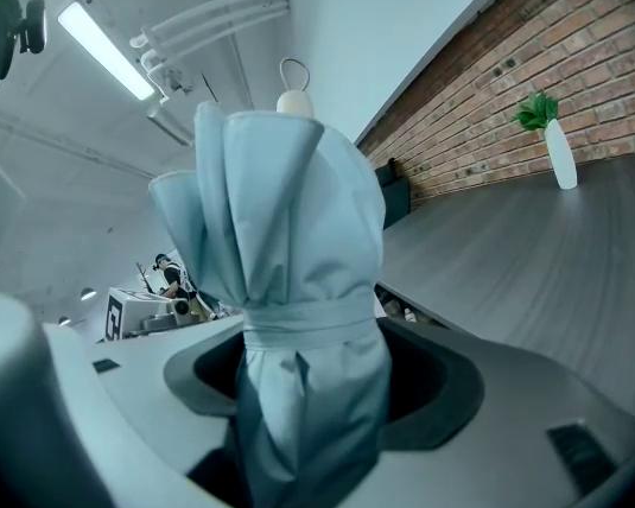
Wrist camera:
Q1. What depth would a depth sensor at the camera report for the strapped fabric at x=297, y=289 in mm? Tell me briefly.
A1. I'd estimate 78 millimetres.

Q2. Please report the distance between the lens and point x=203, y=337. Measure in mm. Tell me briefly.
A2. 74 millimetres, roughly.

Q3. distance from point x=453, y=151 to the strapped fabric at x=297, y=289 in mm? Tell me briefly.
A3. The distance is about 1176 millimetres.

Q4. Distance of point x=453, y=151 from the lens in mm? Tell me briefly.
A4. Close to 752 millimetres.

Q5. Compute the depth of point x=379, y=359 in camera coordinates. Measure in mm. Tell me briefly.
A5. Its depth is about 79 millimetres.

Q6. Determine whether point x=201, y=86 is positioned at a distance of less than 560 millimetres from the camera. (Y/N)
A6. N

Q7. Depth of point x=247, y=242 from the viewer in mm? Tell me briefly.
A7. That's 68 millimetres.

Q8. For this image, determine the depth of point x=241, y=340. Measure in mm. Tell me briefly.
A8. It's 85 millimetres away.

